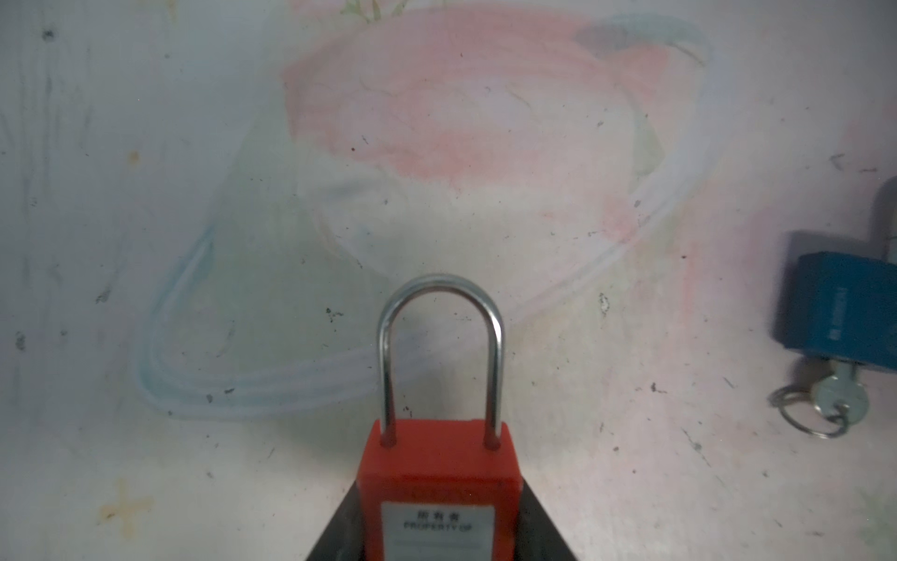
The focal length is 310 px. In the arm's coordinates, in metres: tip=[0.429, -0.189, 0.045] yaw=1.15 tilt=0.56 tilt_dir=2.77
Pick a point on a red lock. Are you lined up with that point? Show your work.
Red lock: pixel (437, 485)
Where the gripper would land: (433, 489)
Gap right in the picture ≈ 0.001 m
Gap up in the picture ≈ 0.010 m
Picture right, in the arm's axes = (cos(yaw), sin(yaw)) = (cos(1.15), sin(1.15)) = (0.408, 0.913)
Picture up, in the arm's axes = (-sin(yaw), cos(yaw)) = (-0.913, 0.408)
Move = gap right × picture right + gap up × picture up = 0.001 × (0.408, 0.913) + 0.010 × (-0.913, 0.408) = (-0.009, 0.005) m
Target = tip + move = (0.429, -0.189) + (-0.009, 0.005) = (0.420, -0.184) m
Length of the move = √((-0.009)² + 0.005²) = 0.010 m
Lined up (within 0.02 m)? 0.010 < 0.02, so yes
